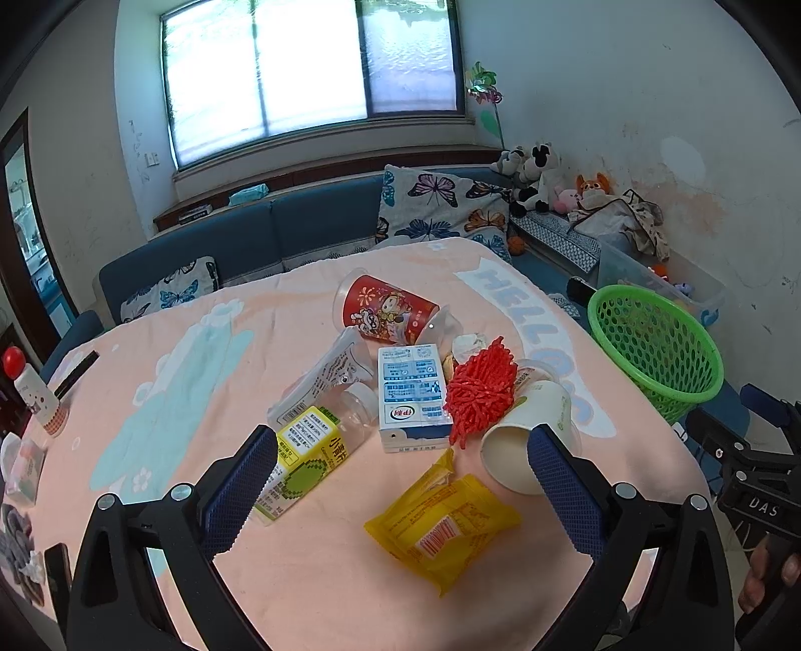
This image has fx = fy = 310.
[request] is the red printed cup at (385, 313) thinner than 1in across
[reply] no
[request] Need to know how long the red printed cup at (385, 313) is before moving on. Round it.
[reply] It's 0.11m long.
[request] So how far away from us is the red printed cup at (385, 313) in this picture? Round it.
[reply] It's 0.35m away.
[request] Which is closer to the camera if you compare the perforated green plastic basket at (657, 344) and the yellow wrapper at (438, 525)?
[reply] Going with the yellow wrapper.
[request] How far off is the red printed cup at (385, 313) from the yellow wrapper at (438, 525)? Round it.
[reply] roughly 0.24m
